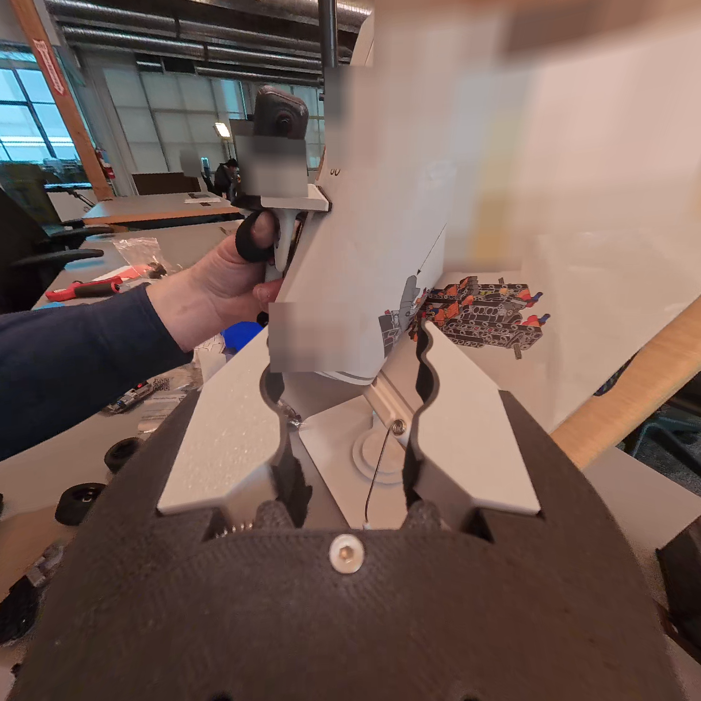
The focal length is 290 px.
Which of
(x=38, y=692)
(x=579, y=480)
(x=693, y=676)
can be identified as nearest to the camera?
(x=38, y=692)

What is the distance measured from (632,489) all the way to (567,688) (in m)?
0.445

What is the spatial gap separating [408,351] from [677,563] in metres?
0.306

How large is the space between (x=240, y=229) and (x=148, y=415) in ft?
1.220

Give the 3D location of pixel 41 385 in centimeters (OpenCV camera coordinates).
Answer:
(-26.9, 3.0, 25.7)

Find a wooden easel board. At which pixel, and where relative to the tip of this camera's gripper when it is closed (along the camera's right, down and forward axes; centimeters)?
(644,379), offset (14.0, 2.9, -1.3)

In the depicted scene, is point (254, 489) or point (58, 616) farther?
point (254, 489)

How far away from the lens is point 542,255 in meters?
0.183

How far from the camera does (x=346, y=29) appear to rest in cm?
404.9

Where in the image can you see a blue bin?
[242,333]

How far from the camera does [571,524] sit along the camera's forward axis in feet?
0.188

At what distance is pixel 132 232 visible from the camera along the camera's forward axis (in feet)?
4.793

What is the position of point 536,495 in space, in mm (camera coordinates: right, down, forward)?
(40, 31, 63)

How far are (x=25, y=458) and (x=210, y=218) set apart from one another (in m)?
1.767

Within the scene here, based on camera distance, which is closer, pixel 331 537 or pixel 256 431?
pixel 331 537

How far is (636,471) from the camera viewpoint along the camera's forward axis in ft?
1.183

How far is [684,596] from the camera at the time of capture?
0.785ft

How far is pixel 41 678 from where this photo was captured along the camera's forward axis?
4.0cm

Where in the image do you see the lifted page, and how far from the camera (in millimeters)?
(379, 246), 169 millimeters

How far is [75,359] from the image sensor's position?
264 mm
